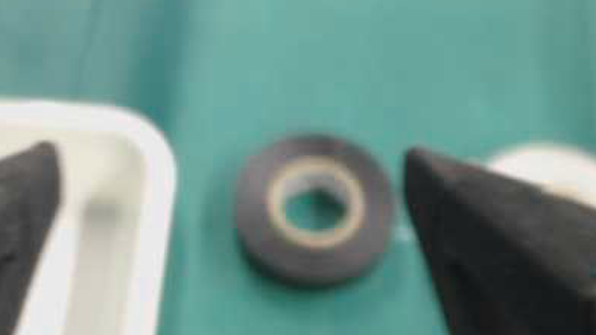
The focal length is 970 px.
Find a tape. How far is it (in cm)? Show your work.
Position in the image: (300, 165)
Endpoints: (234, 210), (394, 210)
Size in pixels = 394 - 234 = 160 px
Actual size ≈ 6.5 cm
Distance from the camera = focal length × actual size / size in pixels = 970 × 6.5 / 160 = 39.4 cm
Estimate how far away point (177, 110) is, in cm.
44.4
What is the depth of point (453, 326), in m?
0.140
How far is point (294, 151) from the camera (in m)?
0.406
